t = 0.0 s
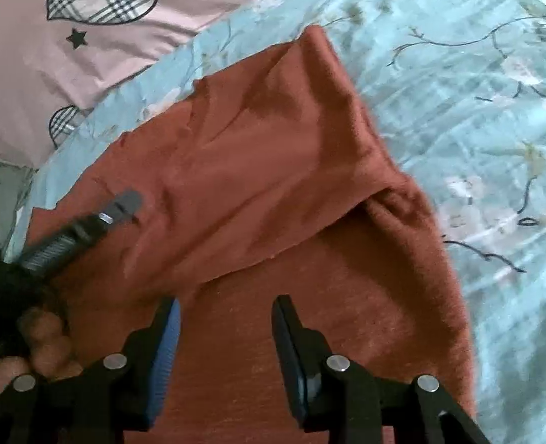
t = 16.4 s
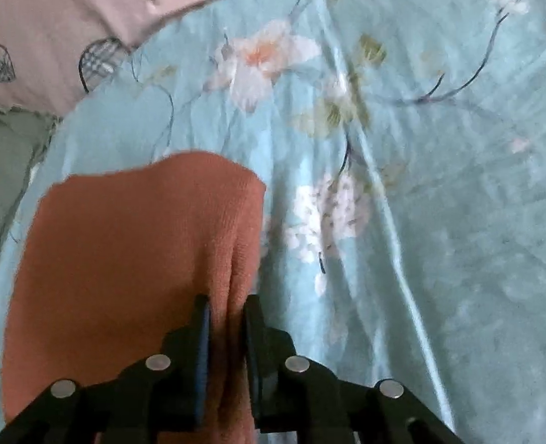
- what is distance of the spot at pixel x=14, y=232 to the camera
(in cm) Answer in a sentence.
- The camera is separated from the spot at pixel x=14, y=232 by 40.6 centimeters.
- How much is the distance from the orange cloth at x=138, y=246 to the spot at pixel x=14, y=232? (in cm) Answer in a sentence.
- The distance of the orange cloth at x=138, y=246 from the spot at pixel x=14, y=232 is about 46.0 centimeters.
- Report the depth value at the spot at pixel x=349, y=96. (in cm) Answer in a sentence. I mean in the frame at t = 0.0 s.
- From where the picture was taken, the spot at pixel x=349, y=96 is about 21.4 centimeters away.
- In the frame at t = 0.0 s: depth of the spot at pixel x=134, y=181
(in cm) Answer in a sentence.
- Looking through the camera, the spot at pixel x=134, y=181 is about 35.2 centimeters away.
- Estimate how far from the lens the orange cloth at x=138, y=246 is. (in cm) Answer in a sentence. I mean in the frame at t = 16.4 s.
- Looking through the camera, the orange cloth at x=138, y=246 is about 15.1 centimeters away.
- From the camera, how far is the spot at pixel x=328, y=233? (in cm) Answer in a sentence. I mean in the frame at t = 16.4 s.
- The z-distance from the camera to the spot at pixel x=328, y=233 is 15.7 centimeters.
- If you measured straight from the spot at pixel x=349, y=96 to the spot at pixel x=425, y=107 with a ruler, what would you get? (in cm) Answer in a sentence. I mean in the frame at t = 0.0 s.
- The actual distance between the spot at pixel x=349, y=96 and the spot at pixel x=425, y=107 is close to 5.8 centimeters.
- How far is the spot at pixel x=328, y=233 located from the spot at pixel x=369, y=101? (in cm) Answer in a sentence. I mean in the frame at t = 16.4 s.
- distance from the spot at pixel x=328, y=233 to the spot at pixel x=369, y=101 is roughly 8.5 centimeters
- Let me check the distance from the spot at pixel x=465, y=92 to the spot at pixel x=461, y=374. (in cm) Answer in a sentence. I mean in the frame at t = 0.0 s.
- A string stretched from the spot at pixel x=465, y=92 to the spot at pixel x=461, y=374 would measure 17.5 centimeters.
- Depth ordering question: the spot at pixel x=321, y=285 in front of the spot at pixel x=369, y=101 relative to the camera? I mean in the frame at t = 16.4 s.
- yes
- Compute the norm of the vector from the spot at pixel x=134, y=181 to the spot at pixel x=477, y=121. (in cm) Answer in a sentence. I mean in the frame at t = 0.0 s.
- Between the spot at pixel x=134, y=181 and the spot at pixel x=477, y=121, the distance is 35.8 centimeters.
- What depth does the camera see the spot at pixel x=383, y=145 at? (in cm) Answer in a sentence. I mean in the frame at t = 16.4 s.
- From the lens, the spot at pixel x=383, y=145 is about 16.0 centimeters away.
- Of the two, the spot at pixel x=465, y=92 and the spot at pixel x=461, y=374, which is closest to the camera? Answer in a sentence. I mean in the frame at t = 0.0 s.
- In the depth comparison of the spot at pixel x=465, y=92 and the spot at pixel x=461, y=374, the closer one is the spot at pixel x=461, y=374.
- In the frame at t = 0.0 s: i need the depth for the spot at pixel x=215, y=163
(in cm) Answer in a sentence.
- The spot at pixel x=215, y=163 appears at a camera distance of 28.4 centimeters.
